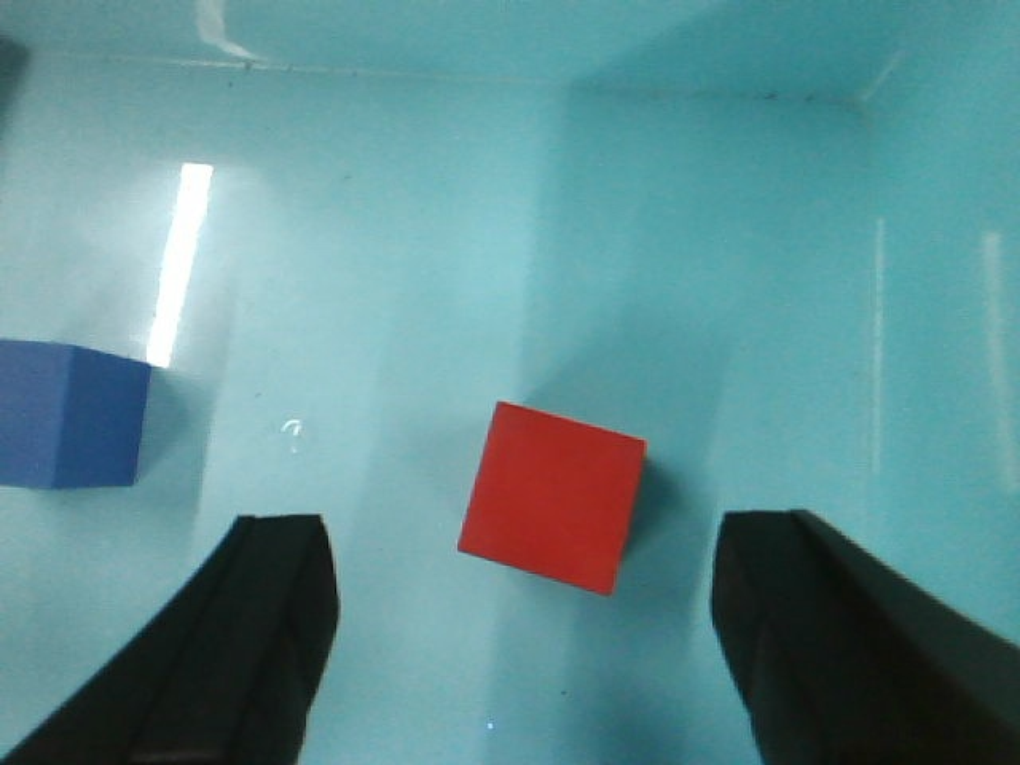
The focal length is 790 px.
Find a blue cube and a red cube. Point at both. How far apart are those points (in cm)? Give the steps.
Blue cube: at (69, 415), depth ≈ 19.2 cm
Red cube: at (553, 496), depth ≈ 17.7 cm
Gap in the image plane ≈ 11.7 cm
Depth gap = 19.2 − 17.7 = 1.5 cm
Total distance = √(gap in the image plane² + depth gap²) = √(11.7² + 1.5²) = 11.8 cm
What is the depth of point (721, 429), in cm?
21.5
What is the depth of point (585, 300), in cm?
22.6
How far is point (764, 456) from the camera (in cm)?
21.3
